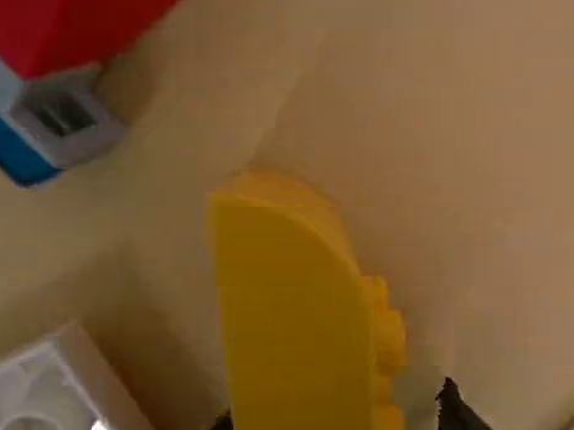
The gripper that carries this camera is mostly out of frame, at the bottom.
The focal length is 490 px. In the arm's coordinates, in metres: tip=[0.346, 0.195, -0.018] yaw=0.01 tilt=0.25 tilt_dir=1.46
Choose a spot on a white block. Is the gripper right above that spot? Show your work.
White block: pixel (119, 397)
Spot straight below the gripper: (347, 426)
Offset right in the image ≈ -0.044 m
Offset up in the image ≈ 0.007 m
Image right, in the arm's axes = (cos(yaw), sin(yaw)) = (cos(0.01), sin(0.01)) = (1.000, 0.010)
Image up, in the arm's axes = (-sin(yaw), cos(yaw)) = (-0.010, 1.000)
Move = offset right × image right + offset up × image up = -0.044 × (1.000, 0.010) + 0.007 × (-0.010, 1.000) = (-0.044, 0.007) m
New position = tip + move = (0.346, 0.195) + (-0.044, 0.007) = (0.302, 0.202) m
Length of the move = √((-0.044)² + 0.007²) = 0.045 m
Lined up (within 0.02 m)? 0.045 ≥ 0.02, so no
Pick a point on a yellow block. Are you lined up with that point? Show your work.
Yellow block: pixel (290, 357)
Spot straight below the gripper: (347, 426)
Offset right in the image ≈ -0.009 m
Offset up in the image ≈ 0.025 m
Image right, in the arm's axes = (cos(yaw), sin(yaw)) = (cos(0.01), sin(0.01)) = (1.000, 0.010)
Image up, in the arm's axes = (-sin(yaw), cos(yaw)) = (-0.010, 1.000)
Move = offset right × image right + offset up × image up = -0.009 × (1.000, 0.010) + 0.025 × (-0.010, 1.000) = (-0.009, 0.025) m
New position = tip + move = (0.346, 0.195) + (-0.009, 0.025) = (0.337, 0.220) m
Length of the move = √((-0.009)² + 0.025²) = 0.027 m
Lined up (within 0.02 m)? 0.027 ≥ 0.02, so no
